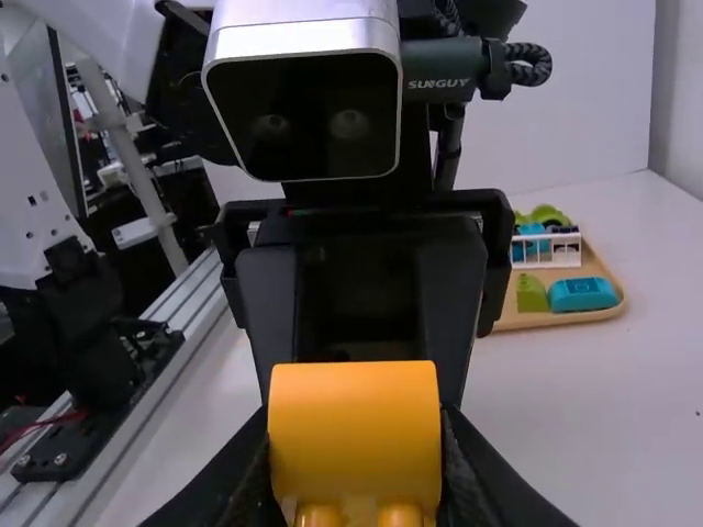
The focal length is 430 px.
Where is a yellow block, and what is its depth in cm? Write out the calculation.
Position in the image: (355, 434)
Edges: (272, 446), (440, 443)
Size in the image = √((440 - 272)² + (446 - 443)²) = 168 px
True size ≈ 3.1 cm
Depth = focal length · true size / size in the image = 430 · 3.1 / 168 = 7.9 cm
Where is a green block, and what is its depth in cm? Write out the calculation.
Position in the image: (533, 301)
Edges: (533, 276), (533, 312)
Size in the image = 312 - 276 = 36 px
True size ≈ 4.0 cm
Depth = focal length · true size / size in the image = 430 · 4.0 / 36 = 47.8 cm
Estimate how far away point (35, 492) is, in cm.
36.9
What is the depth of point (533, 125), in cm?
72.8
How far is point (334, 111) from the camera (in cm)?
9.9
